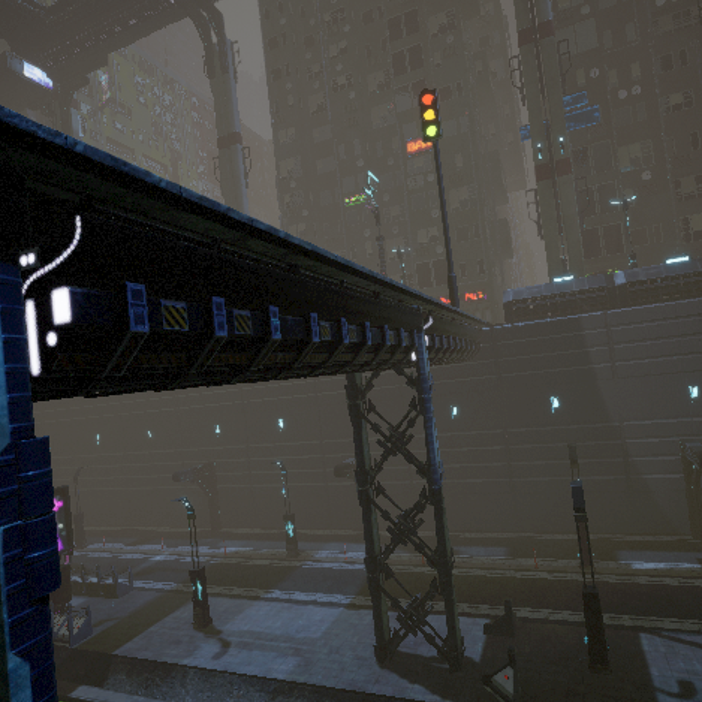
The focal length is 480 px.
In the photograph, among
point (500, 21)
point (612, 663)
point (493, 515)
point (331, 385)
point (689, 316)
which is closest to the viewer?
point (612, 663)

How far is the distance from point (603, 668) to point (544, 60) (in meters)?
33.1

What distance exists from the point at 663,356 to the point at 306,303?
22991mm

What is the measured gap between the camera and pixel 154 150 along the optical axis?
73.5 metres

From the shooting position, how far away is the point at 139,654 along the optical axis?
62.6 ft

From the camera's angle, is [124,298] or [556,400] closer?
[124,298]

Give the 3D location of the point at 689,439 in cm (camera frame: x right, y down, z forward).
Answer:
(1703, 445, 2329)

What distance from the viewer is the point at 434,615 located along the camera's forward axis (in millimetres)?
19044

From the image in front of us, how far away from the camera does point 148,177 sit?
15.6ft

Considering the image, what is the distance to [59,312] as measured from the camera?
15.7ft

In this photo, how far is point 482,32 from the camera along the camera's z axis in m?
47.8

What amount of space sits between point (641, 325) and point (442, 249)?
693 inches

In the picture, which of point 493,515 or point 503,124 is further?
point 503,124

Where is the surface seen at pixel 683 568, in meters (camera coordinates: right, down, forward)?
(14.63, 9.54, 20.30)

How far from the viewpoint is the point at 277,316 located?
25.6 ft

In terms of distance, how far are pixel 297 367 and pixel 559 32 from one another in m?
38.8

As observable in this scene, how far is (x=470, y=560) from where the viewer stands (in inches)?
946

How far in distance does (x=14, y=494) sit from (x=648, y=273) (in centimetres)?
2870

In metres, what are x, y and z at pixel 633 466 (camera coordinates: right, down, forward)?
(14.95, 6.09, 24.53)

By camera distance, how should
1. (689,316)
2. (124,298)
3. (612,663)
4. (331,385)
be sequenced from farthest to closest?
(331,385), (689,316), (612,663), (124,298)

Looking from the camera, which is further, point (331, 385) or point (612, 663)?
point (331, 385)

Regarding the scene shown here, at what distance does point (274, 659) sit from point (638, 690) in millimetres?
11920

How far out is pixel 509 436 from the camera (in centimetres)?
2710
